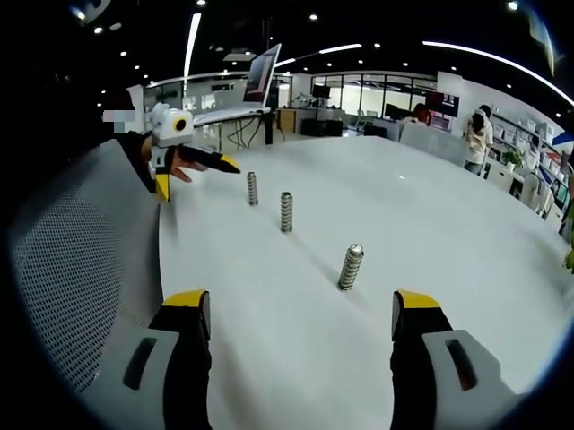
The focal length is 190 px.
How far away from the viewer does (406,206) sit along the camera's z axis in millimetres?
346

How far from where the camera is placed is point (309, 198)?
0.361 metres

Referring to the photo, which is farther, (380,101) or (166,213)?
(380,101)

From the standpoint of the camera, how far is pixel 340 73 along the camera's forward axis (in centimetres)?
480.1

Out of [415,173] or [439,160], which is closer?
[415,173]

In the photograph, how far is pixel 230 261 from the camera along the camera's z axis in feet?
0.723

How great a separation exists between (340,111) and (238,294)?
18.829 feet

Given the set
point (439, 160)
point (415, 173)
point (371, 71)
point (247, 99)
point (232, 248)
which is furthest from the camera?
point (371, 71)

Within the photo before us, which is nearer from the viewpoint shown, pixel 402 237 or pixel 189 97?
pixel 402 237

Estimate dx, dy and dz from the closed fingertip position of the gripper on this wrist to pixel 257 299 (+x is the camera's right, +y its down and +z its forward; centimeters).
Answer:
(-4.1, 2.8, 5.1)

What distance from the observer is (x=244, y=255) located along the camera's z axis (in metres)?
0.230

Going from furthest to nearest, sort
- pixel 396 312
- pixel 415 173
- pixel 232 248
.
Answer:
pixel 415 173, pixel 232 248, pixel 396 312

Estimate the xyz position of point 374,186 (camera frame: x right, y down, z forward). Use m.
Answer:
(0.191, -0.060, 0.422)

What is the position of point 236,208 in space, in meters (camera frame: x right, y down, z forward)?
(-0.103, -0.006, 0.327)

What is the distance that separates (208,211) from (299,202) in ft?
0.543

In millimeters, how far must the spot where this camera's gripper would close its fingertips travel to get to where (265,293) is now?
72

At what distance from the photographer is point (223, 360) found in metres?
0.117

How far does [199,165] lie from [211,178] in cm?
10.7

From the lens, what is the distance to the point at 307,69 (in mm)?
4971

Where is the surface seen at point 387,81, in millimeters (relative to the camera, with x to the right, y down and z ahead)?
(2754, -3845, 4096)

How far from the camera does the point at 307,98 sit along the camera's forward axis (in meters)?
4.922

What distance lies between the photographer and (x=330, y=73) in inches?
193.43

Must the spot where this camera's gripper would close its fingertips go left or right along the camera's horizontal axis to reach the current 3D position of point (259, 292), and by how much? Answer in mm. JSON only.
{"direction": "left", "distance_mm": 40}

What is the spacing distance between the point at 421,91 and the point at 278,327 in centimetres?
593.9

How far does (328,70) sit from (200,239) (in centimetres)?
665.8

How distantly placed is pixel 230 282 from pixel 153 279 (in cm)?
12.6

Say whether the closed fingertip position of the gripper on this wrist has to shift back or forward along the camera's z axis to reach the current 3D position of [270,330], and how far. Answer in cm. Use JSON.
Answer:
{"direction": "forward", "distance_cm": 2.3}
